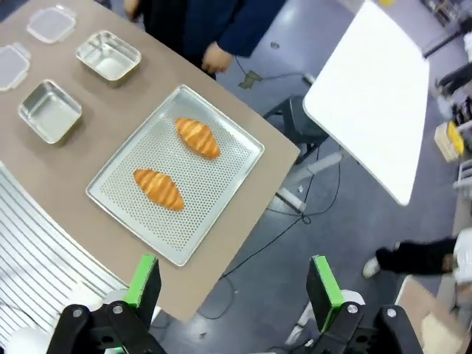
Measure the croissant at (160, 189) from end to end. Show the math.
True span ~ 12.3 cm
Opposite edges: (145, 169), (176, 210)
Span in the image = sqrt((176 - 145)**2 + (210 - 169)**2) = 51 px
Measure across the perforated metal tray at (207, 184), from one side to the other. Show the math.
True span ~ 30.7 cm
Opposite edges: (131, 136), (223, 208)
Span in the image = sqrt((223 - 131)**2 + (208 - 136)**2) = 117 px
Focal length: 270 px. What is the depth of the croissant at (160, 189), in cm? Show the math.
Depth = focal length * true span / span in the image = 270 * 12.3 / 51 = 65.1 cm
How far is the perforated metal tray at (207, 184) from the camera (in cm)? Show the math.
Depth = focal length * true span / span in the image = 270 * 30.7 / 117 = 70.8 cm
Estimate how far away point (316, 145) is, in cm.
160.0
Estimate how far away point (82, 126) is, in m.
0.625
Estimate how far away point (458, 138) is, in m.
2.369
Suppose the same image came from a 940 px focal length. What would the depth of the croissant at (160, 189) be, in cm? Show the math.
Depth = focal length * true span / span in the image = 940 * 12.3 / 51 = 226.7 cm
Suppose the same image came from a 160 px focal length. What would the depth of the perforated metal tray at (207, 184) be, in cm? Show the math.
Depth = focal length * true span / span in the image = 160 * 30.7 / 117 = 42.0 cm
